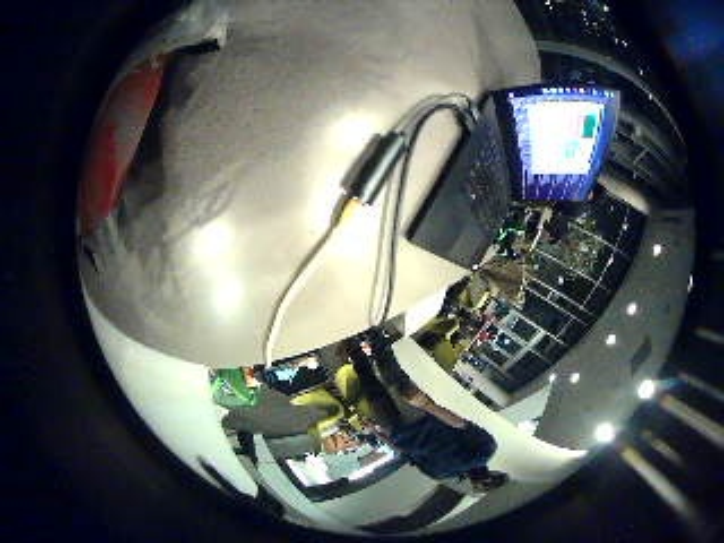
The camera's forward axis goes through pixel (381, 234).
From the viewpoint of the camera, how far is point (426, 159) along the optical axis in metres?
0.177

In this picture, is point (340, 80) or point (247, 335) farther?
point (247, 335)

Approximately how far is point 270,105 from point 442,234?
231mm

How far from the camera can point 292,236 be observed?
0.124 metres

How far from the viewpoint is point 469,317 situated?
282.8cm

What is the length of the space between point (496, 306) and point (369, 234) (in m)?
6.387

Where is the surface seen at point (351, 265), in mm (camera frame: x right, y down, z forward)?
(-33, 40, 174)

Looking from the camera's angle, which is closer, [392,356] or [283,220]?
[283,220]

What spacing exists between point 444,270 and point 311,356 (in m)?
0.849

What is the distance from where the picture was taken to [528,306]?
4.565m

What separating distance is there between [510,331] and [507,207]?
7434mm

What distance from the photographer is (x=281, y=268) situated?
0.127 metres

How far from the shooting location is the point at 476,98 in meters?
0.186

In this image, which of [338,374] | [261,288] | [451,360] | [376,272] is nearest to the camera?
[261,288]

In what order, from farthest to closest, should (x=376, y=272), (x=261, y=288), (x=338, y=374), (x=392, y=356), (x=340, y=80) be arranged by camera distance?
(x=338, y=374) → (x=392, y=356) → (x=376, y=272) → (x=261, y=288) → (x=340, y=80)

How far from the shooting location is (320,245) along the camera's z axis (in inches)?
5.59

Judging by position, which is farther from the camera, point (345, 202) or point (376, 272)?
point (376, 272)

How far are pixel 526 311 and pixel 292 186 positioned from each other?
7.545 m

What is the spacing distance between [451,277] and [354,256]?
0.296 metres

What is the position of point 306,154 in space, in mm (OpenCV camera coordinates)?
(-54, -50, 107)

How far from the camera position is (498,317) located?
14.837ft

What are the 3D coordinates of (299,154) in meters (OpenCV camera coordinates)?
(-0.058, -0.050, 0.104)

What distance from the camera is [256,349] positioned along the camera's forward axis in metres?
0.136
